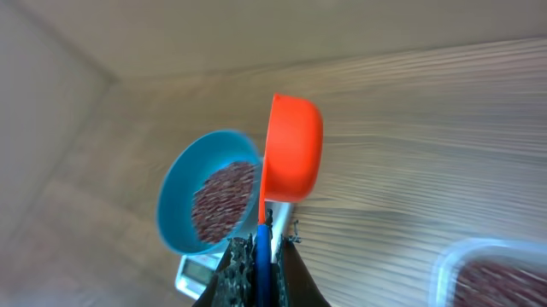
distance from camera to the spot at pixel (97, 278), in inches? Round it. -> 21 inches
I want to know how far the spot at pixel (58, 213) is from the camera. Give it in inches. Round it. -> 29 inches
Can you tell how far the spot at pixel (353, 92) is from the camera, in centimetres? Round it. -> 44 centimetres
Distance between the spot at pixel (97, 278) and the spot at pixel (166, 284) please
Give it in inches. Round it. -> 8 inches
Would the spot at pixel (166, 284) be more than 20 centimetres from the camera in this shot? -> yes
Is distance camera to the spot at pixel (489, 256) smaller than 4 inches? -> no
